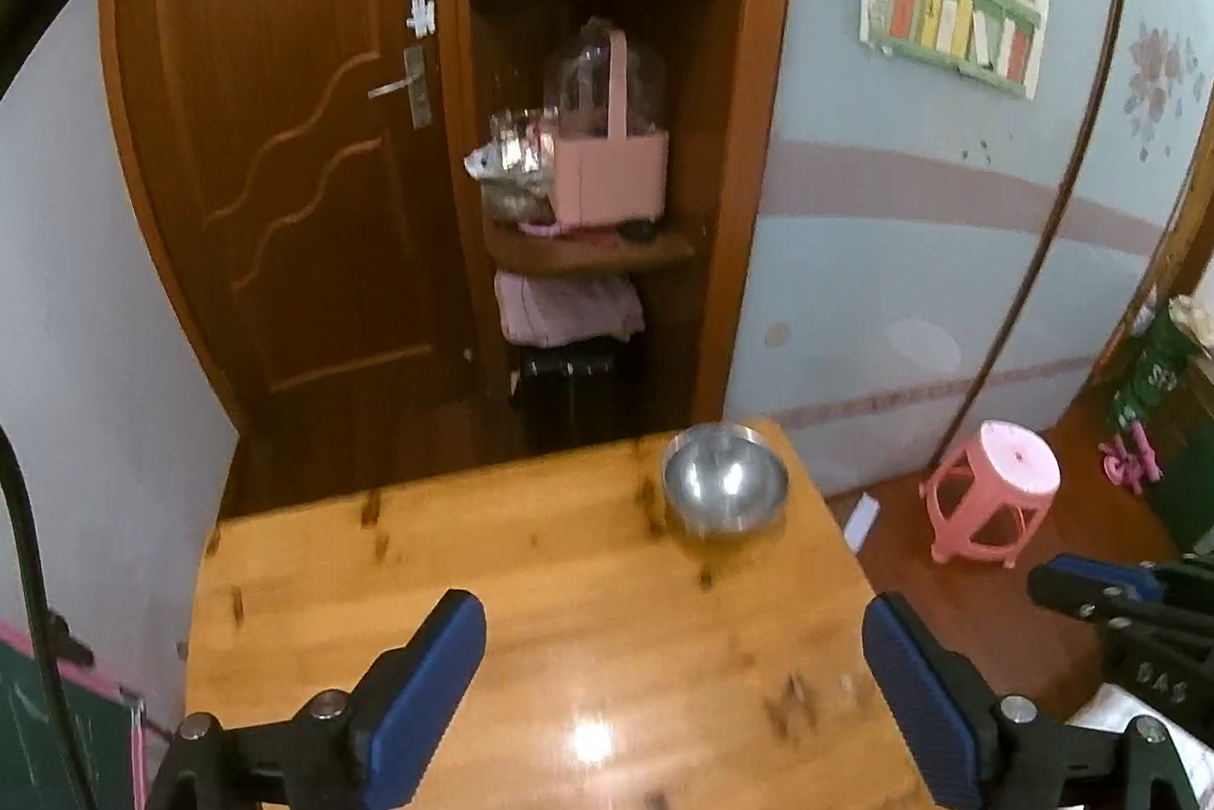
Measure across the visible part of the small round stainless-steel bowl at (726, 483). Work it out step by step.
Physical size ≈ 11.0 cm
Edges: (662, 483), (786, 474)
Size in pixels = √((786 − 662)² + (483 − 474)²) = 124 px
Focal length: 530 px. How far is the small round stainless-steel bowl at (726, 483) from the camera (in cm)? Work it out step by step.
Distance from the camera = focal length × physical size ÷ size in pixels = 530 × 11.0 ÷ 124 = 47.0 cm
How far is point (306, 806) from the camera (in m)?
0.047
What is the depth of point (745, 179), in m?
0.600
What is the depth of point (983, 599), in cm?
117.3
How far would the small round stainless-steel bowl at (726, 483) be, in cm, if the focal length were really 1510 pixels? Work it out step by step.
Distance from the camera = focal length × physical size ÷ size in pixels = 1510 × 11.0 ÷ 124 = 134.0 cm
